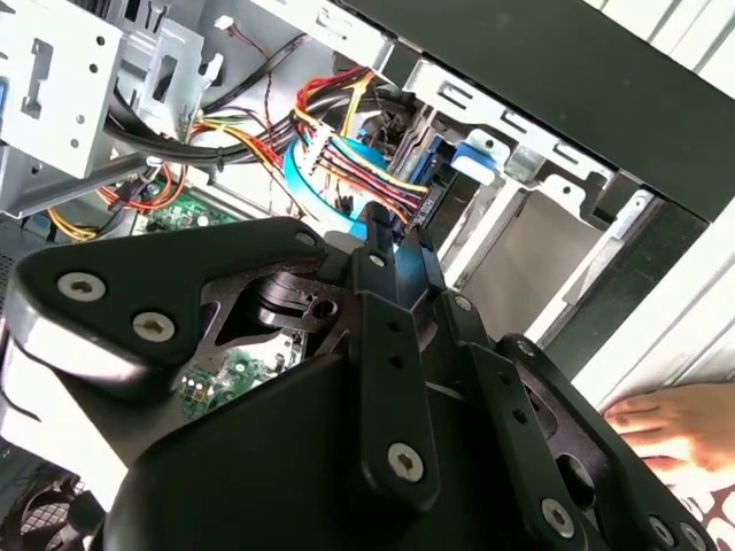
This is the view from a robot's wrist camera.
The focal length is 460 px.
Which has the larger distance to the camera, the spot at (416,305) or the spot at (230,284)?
the spot at (416,305)

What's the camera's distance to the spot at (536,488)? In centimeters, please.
7.1 cm

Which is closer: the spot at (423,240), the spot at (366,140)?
the spot at (423,240)

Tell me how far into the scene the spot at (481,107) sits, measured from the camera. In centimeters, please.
15.6 cm

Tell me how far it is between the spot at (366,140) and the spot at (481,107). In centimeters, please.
16.2 cm

